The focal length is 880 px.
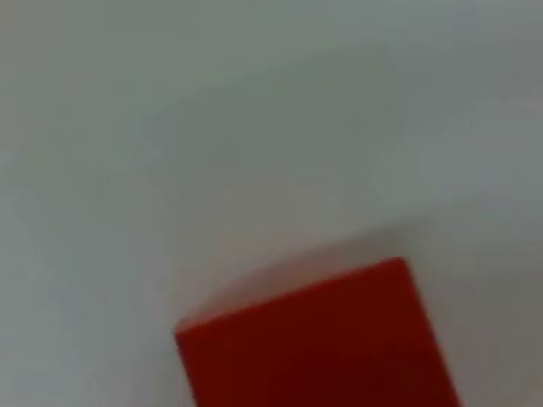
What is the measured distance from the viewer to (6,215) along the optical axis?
0.219 m

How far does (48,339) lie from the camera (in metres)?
0.216

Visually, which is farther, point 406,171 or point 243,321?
point 406,171

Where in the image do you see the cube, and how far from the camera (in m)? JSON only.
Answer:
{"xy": [331, 406], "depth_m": 0.172}

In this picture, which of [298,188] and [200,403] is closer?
[200,403]

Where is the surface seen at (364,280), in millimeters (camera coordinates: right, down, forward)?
(19, 16, 180)

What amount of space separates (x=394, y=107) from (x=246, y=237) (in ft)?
0.177

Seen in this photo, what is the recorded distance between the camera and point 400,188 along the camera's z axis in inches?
9.32

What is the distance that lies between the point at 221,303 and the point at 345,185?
0.150ft

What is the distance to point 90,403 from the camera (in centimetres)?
21.5

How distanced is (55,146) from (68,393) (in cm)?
6.3

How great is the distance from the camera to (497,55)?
0.247 meters

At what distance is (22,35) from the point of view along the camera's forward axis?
8.93 inches

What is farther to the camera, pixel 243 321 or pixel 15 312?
pixel 15 312

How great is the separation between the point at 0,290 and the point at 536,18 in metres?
0.162

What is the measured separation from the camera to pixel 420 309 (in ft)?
0.586

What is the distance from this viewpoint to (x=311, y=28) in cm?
24.0

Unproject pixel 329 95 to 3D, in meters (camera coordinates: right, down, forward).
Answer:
(0.016, -0.029, 0.238)
